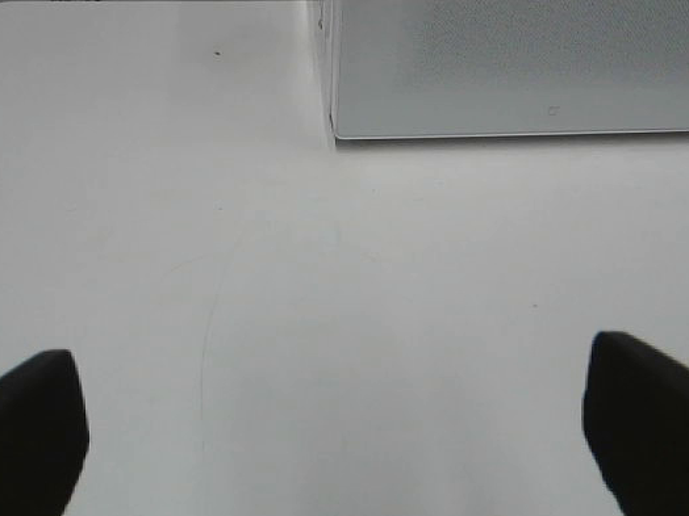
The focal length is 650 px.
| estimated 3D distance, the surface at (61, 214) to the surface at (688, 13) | 484 millimeters |
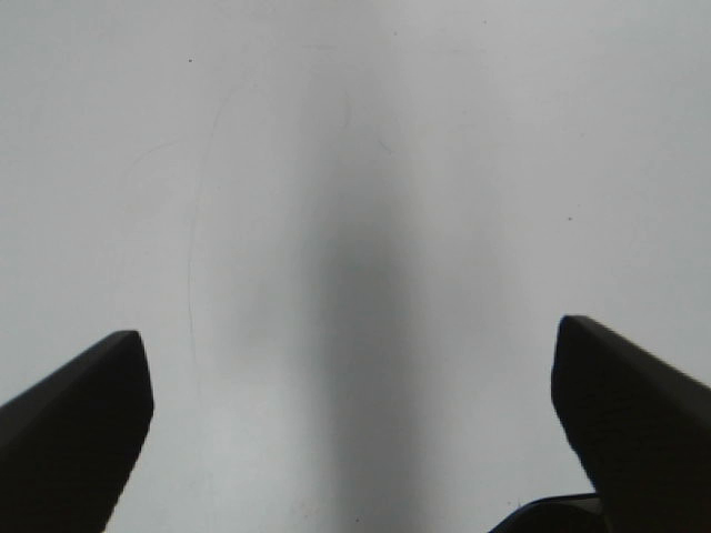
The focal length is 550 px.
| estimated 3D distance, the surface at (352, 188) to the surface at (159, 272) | 120 millimeters |
